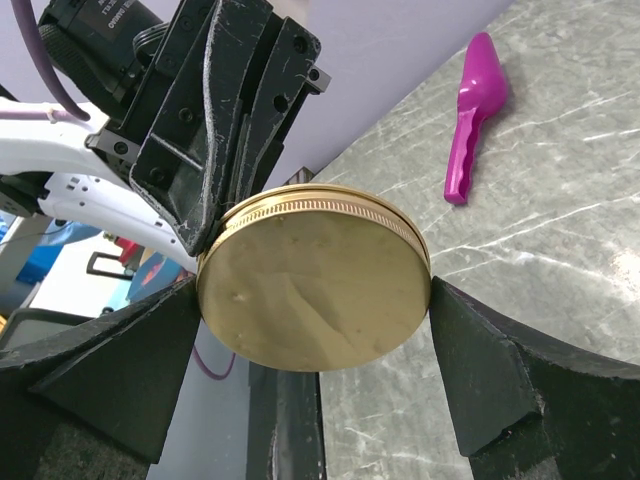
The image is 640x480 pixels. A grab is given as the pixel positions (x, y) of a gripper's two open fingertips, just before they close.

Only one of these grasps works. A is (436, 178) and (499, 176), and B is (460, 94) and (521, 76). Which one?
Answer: B

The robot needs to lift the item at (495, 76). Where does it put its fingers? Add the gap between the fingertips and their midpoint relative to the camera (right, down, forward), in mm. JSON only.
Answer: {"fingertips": [[451, 115], [518, 91]], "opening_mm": 84, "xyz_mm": [182, -157, 459]}

